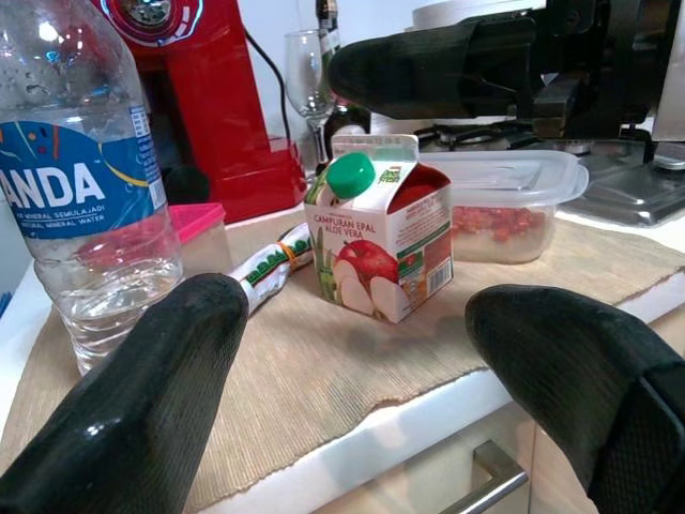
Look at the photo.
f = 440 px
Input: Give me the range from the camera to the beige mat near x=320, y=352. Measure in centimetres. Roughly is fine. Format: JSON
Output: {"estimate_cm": 25}
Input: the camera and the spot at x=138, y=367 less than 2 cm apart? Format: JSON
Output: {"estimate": false}
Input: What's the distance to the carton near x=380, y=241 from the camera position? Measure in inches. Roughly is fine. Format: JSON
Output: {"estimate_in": 10}
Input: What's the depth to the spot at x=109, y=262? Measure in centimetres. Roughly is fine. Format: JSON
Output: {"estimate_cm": 19}
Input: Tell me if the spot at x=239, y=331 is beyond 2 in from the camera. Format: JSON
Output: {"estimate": true}
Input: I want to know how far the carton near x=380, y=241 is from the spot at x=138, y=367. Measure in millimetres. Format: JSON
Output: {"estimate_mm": 192}
